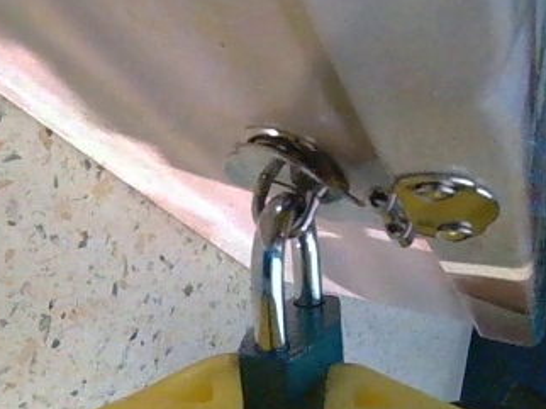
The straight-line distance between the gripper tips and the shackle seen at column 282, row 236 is 25mm.
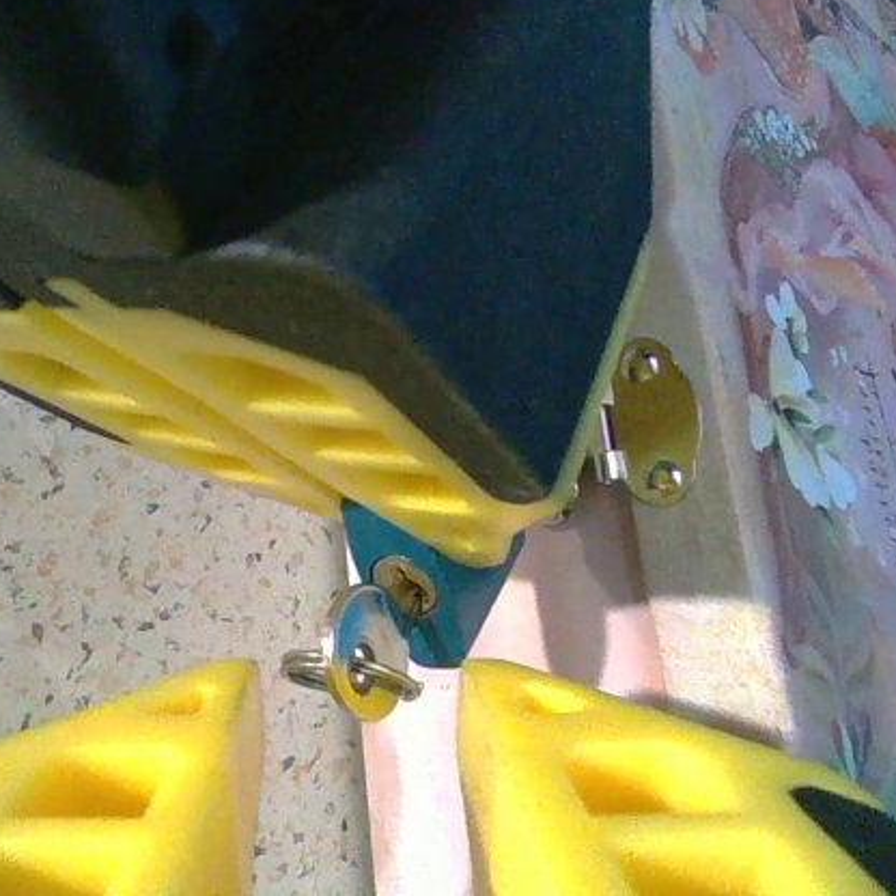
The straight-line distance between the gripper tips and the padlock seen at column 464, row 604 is 17mm.
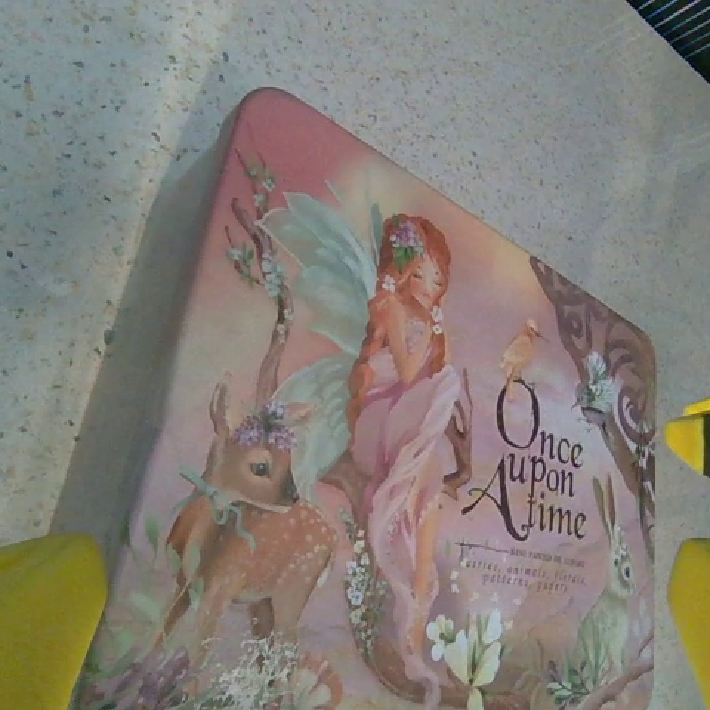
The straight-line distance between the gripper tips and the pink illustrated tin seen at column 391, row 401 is 90mm.
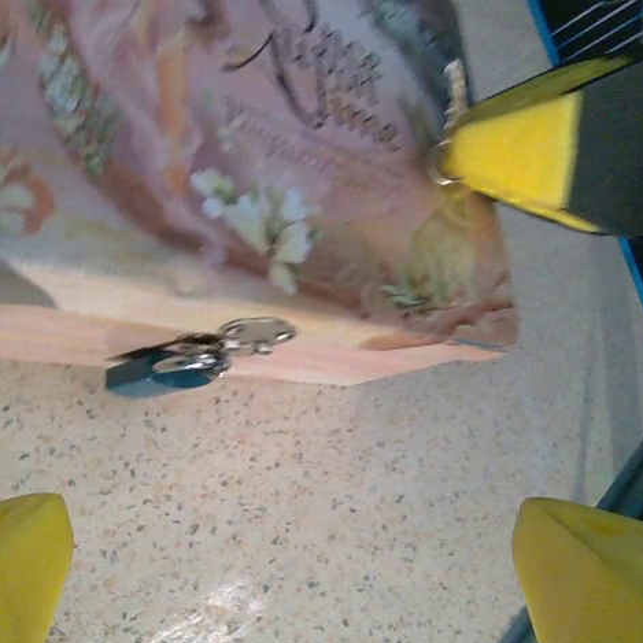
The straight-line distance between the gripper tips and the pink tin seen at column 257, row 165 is 91mm.
